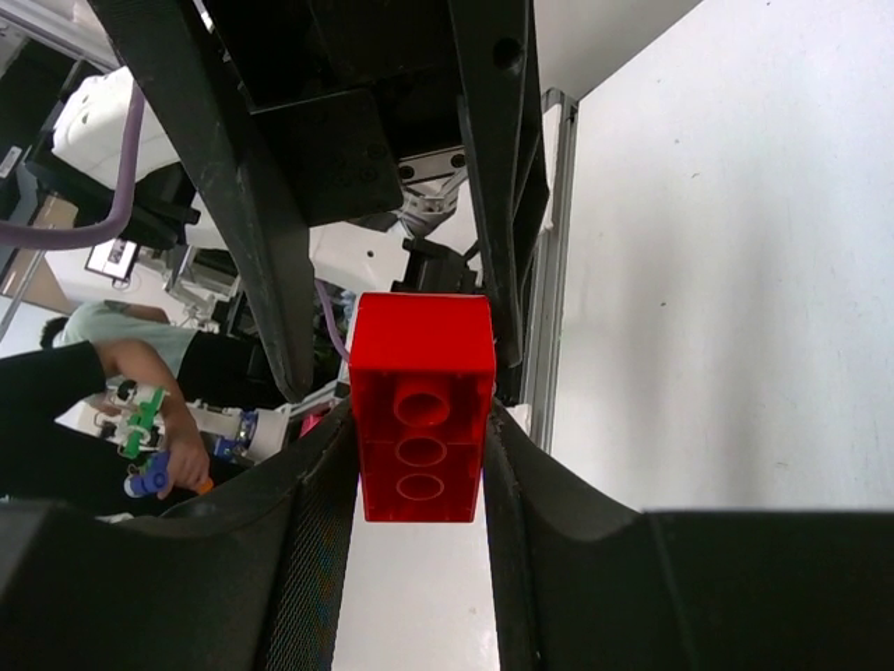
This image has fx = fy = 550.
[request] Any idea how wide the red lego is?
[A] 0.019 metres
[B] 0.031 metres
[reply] B
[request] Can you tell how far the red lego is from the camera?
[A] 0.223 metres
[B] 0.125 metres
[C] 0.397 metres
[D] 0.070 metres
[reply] B
